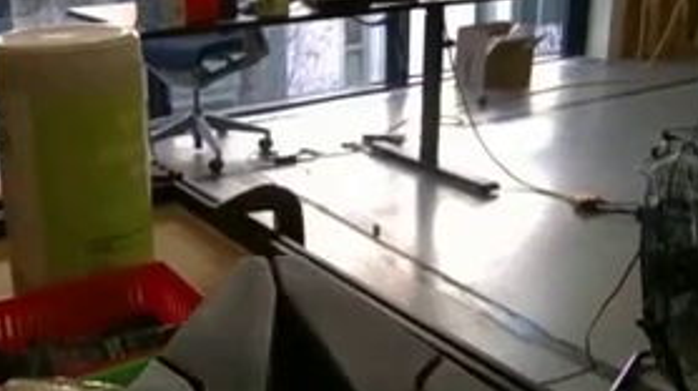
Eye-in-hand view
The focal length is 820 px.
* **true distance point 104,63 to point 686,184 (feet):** 6
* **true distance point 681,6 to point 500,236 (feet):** 10
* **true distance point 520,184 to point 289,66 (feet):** 4
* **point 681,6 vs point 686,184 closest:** point 686,184
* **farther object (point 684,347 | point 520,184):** point 520,184
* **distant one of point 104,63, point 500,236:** point 500,236
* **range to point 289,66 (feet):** 13
